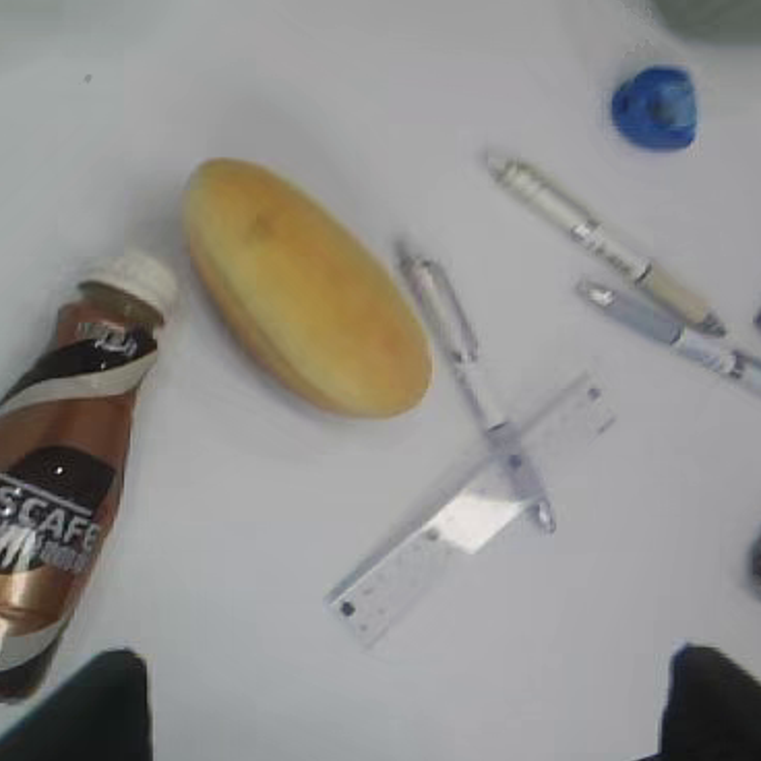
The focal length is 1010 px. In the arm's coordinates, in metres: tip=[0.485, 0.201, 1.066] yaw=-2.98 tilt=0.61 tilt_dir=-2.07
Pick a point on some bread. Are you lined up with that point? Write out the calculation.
Bread: pixel (298, 290)
Going straight down, the gripper lands at: (94, 608)
Error right in the image ≈ 0.058 m
Error up in the image ≈ 0.115 m
Image right, in the arm's axes = (cos(yaw), sin(yaw)) = (cos(-2.98), sin(-2.98)) = (-0.987, -0.161)
Image up, in the arm's axes = (-sin(yaw), cos(yaw)) = (0.161, -0.987)
Move = error right * image right + error up * image up = 0.058 * (-0.987, -0.161) + 0.115 * (0.161, -0.987) = (-0.039, -0.123) m
New position = tip + move = (0.485, 0.201) + (-0.039, -0.123) = (0.446, 0.078) m
Length of the move = sqrt((-0.039)^2 + (-0.123)^2) = 0.129 m
Lined up (within 0.02 m)? 0.129 >= 0.02, so no
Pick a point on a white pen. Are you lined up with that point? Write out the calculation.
White pen: pixel (534, 187)
Going straight down, the gripper lands at: (94, 608)
Error right in the image ≈ 0.186 m
Error up in the image ≈ 0.190 m
Image right, in the arm's axes = (cos(yaw), sin(yaw)) = (cos(-2.98), sin(-2.98)) = (-0.987, -0.161)
Image up, in the arm's axes = (-sin(yaw), cos(yaw)) = (0.161, -0.987)
Move = error right * image right + error up * image up = 0.186 * (-0.987, -0.161) + 0.190 * (0.161, -0.987) = (-0.153, -0.217) m
New position = tip + move = (0.485, 0.201) + (-0.153, -0.217) = (0.332, -0.016) m
Length of the move = sqrt((-0.153)^2 + (-0.217)^2) = 0.266 m
Lined up (within 0.02 m)? 0.266 >= 0.02, so no
